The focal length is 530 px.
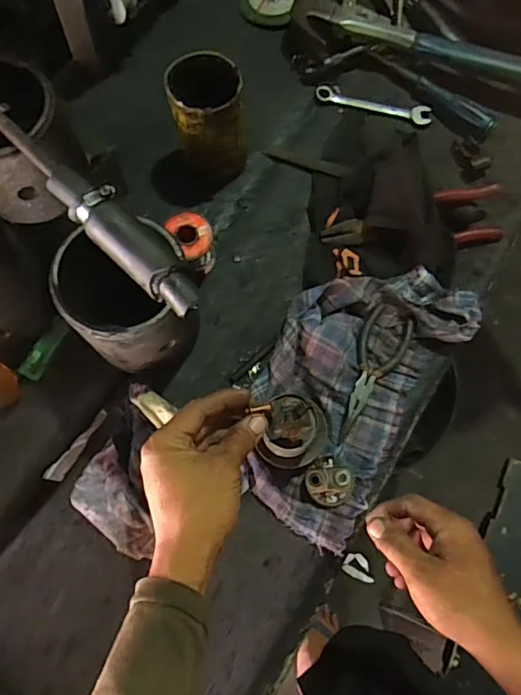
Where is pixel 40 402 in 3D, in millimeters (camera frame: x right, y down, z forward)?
(-223, 56, 553)

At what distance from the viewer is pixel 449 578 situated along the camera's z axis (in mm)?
389

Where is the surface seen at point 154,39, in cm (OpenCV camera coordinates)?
(-13.5, -39.8, 70.2)

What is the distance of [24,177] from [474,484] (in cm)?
136.6

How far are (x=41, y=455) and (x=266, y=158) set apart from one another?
422 millimetres

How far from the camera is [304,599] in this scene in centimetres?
49.9

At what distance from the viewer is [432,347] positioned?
56.8cm

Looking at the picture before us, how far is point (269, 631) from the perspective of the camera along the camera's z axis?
48.6 centimetres

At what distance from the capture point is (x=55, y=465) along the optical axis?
553 mm

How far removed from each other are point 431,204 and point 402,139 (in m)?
0.08

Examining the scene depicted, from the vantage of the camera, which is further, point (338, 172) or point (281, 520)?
point (338, 172)

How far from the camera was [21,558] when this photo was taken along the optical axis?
51.0 centimetres

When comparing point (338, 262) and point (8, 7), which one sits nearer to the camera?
point (338, 262)

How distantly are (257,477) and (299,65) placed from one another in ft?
1.68

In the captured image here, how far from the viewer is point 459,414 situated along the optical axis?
143.8 centimetres

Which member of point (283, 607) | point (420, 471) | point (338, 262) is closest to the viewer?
point (283, 607)

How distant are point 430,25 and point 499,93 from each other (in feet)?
0.43

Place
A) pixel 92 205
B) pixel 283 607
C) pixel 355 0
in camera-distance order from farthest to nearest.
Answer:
pixel 355 0 → pixel 283 607 → pixel 92 205

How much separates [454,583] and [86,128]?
23.64 inches

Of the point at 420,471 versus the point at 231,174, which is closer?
the point at 231,174

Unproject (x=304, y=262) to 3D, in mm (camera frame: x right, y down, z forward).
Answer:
(51, -96, 602)

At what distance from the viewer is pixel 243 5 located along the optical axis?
28.16 inches

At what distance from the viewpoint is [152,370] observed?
538 mm
